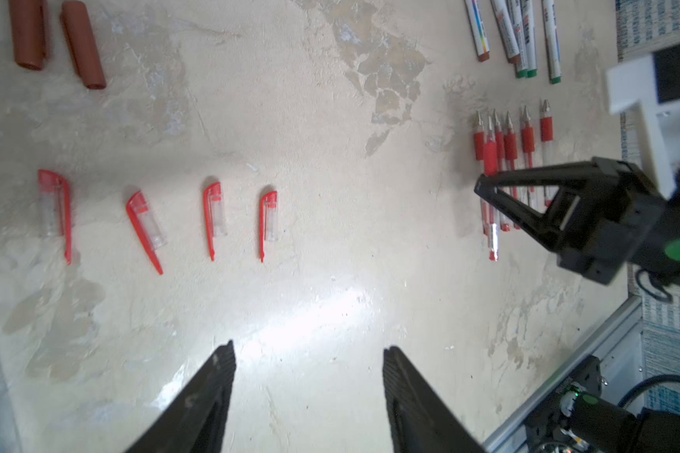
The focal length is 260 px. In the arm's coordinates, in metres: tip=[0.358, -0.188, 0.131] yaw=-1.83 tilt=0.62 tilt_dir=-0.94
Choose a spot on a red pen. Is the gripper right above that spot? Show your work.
Red pen: pixel (545, 124)
Where the gripper would land: (249, 284)
Gap right in the picture ≈ 0.386 m
Gap up in the picture ≈ 0.159 m
Picture right, in the arm's axes = (cos(yaw), sin(yaw)) = (cos(-1.83), sin(-1.83)) = (-0.256, -0.967)
Picture up, in the arm's axes = (-sin(yaw), cos(yaw)) = (0.967, -0.256)
Move = gap right × picture right + gap up × picture up = 0.386 × (-0.256, -0.967) + 0.159 × (0.967, -0.256) = (0.055, -0.414) m
New position = tip + move = (0.358, -0.188) + (0.055, -0.414) = (0.413, -0.602) m
Distance to move = √(0.055² + (-0.414)²) = 0.418 m
Lined up (within 0.02 m)? 0.418 ≥ 0.02, so no
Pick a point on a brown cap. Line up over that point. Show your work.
Brown cap: pixel (28, 2)
Where the gripper would land: (249, 284)
Gap right in the picture ≈ -0.119 m
Gap up in the picture ≈ 0.158 m
Picture right, in the arm's axes = (cos(yaw), sin(yaw)) = (cos(-1.83), sin(-1.83)) = (-0.256, -0.967)
Picture up, in the arm's axes = (-sin(yaw), cos(yaw)) = (0.967, -0.256)
Move = gap right × picture right + gap up × picture up = -0.119 × (-0.256, -0.967) + 0.158 × (0.967, -0.256) = (0.183, 0.075) m
New position = tip + move = (0.358, -0.188) + (0.183, 0.075) = (0.541, -0.113) m
Distance to move = √(0.183² + 0.075²) = 0.198 m
Already lined up (within 0.02 m)? 0.198 ≥ 0.02, so no
